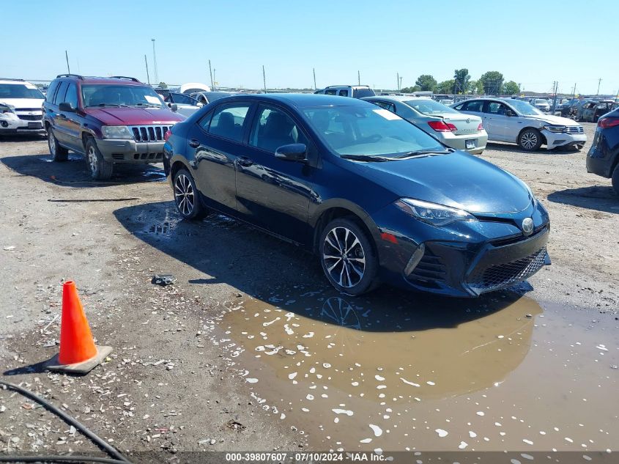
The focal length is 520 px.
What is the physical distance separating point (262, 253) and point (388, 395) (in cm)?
285

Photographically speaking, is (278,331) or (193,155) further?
(193,155)

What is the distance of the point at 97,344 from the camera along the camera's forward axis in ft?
12.9

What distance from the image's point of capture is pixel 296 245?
527 cm

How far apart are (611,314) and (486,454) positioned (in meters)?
2.32

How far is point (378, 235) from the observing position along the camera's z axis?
4.29 metres

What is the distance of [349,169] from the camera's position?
4609 millimetres

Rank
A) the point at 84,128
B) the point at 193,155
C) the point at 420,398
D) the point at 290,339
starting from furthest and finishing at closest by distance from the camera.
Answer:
the point at 84,128 → the point at 193,155 → the point at 290,339 → the point at 420,398

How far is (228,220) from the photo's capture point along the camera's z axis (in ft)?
23.6

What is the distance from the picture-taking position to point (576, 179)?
417 inches

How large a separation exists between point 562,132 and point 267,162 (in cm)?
1263

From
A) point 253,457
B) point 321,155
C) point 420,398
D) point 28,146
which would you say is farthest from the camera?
point 28,146

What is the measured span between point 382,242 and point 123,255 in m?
3.12

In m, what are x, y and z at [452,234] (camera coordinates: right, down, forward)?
(1.11, 0.02, 4.03)

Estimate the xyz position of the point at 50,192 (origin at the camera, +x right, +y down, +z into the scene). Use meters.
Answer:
(-4.50, -0.69, 8.96)

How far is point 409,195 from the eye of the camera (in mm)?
4238

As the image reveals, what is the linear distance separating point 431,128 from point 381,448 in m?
9.84

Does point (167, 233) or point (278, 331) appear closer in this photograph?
point (278, 331)

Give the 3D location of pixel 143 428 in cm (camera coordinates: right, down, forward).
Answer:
(-97, 114, 300)

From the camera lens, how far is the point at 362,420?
308cm

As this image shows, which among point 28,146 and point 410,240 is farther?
point 28,146

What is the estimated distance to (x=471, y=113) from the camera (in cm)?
1655

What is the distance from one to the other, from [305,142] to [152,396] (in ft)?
9.02
